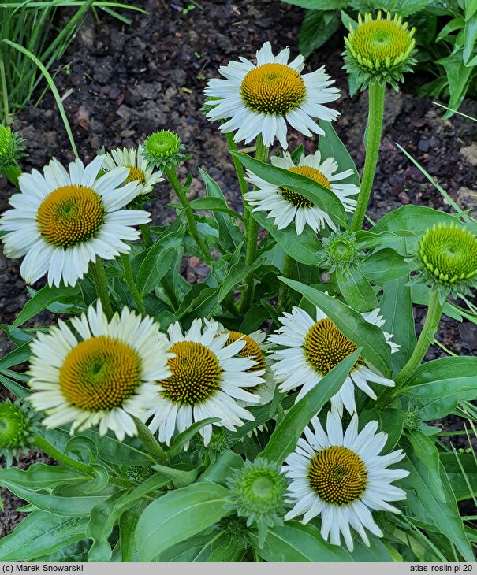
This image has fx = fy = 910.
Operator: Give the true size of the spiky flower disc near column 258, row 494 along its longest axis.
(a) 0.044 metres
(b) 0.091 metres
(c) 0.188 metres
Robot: a
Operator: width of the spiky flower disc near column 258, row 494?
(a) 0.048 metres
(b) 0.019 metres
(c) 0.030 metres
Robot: c
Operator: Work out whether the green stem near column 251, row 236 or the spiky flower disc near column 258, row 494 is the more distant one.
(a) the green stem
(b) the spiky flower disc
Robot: a
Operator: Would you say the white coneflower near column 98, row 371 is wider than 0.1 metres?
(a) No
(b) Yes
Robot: a
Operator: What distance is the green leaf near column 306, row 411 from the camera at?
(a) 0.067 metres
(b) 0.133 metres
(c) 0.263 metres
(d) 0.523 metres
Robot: d
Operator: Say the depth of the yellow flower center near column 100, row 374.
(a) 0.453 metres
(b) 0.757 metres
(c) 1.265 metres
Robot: a
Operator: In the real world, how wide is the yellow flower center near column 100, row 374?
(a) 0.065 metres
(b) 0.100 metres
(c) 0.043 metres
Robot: c
